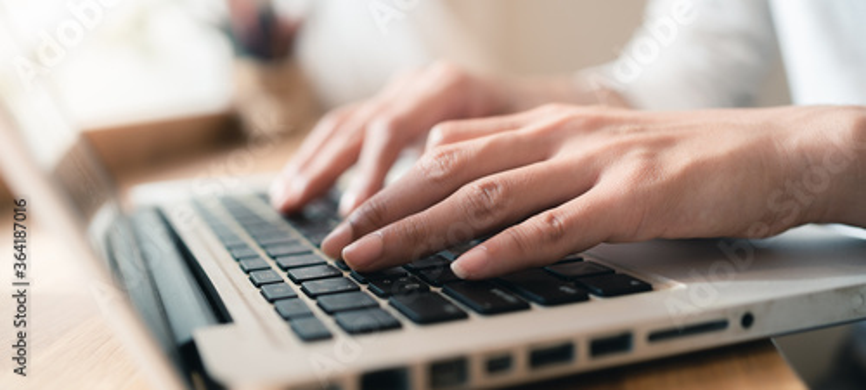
In this image, the depth of the laptop keyboard is roughly 36.7 cm.
The actual distance between the laptop side port at (688, 330) and the black keyboard key at (544, 288) is close to 4.7 cm.
The actual distance between the laptop keyboard at (390, 286) and pixel (650, 186) is close to 10.1 cm.
Measured from the camera, the black keyboard key at (544, 288) is 35.4 cm away.
Pixel (376, 260) and pixel (645, 162) are 10.5 cm apart.
Comparing pixel (645, 162) and the laptop side port at (688, 330), the smaller distance from the camera belongs to the laptop side port at (688, 330).
From where the picture was taken, pixel (376, 260) is about 39.1 cm away.
